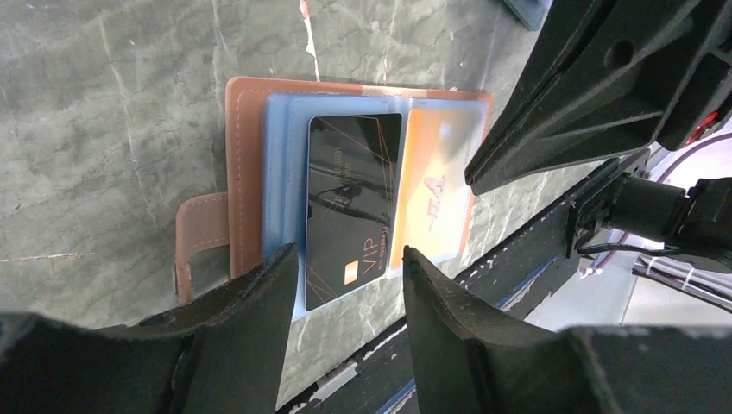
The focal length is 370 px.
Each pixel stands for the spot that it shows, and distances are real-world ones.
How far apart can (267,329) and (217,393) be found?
3.2 cm

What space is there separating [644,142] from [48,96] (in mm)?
219

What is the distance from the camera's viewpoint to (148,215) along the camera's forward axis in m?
0.126

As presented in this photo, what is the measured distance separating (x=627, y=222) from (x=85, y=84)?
48.0 centimetres

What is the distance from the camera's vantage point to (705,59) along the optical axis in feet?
0.411

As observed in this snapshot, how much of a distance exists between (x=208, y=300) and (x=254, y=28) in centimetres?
9.3

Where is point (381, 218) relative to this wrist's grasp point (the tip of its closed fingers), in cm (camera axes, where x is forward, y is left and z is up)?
(3.3, -1.4, 1.3)

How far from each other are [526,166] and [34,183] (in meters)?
0.183

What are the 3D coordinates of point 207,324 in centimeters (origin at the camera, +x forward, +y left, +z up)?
(7.1, 3.0, -2.2)

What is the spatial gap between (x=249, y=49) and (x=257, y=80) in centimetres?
1.2

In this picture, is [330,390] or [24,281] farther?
[330,390]

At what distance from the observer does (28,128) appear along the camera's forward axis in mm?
99

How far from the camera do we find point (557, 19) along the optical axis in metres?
0.138

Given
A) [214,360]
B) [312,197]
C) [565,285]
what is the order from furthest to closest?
[565,285] → [312,197] → [214,360]

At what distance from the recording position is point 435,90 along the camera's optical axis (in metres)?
0.194

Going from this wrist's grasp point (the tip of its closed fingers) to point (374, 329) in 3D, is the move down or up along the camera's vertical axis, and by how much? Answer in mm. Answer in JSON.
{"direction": "down", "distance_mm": 56}

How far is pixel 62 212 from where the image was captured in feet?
0.360

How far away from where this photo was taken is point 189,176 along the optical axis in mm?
130

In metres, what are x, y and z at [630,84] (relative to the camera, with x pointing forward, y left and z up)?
(0.148, -0.107, 0.050)

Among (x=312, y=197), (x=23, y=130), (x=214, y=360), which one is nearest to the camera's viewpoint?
(x=214, y=360)

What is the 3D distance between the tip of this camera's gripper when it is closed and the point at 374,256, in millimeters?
41

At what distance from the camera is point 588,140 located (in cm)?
17.2

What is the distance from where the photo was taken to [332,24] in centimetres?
14.6

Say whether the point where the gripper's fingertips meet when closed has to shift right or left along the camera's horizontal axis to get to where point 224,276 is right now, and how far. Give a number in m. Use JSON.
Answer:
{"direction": "left", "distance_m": 0.051}

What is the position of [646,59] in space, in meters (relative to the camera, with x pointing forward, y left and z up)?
(0.139, -0.106, 0.057)

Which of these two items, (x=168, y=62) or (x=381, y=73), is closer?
(x=168, y=62)

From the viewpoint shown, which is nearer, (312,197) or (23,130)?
(23,130)
